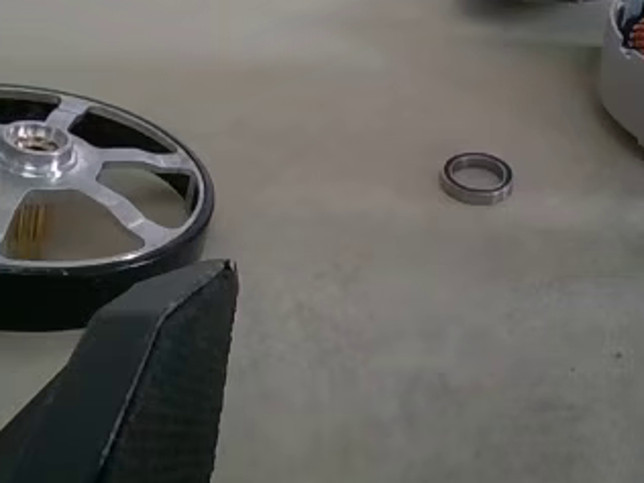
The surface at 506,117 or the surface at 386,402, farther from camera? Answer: Farther: the surface at 506,117
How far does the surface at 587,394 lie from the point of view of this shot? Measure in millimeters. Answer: Maybe 169 millimetres.
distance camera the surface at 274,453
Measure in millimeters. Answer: Close to 159 millimetres.
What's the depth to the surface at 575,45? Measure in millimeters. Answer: Roughly 294 millimetres.
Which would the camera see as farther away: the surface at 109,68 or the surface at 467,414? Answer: It would be the surface at 109,68.
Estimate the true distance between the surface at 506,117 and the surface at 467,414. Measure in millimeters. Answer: Best guess: 120 millimetres.
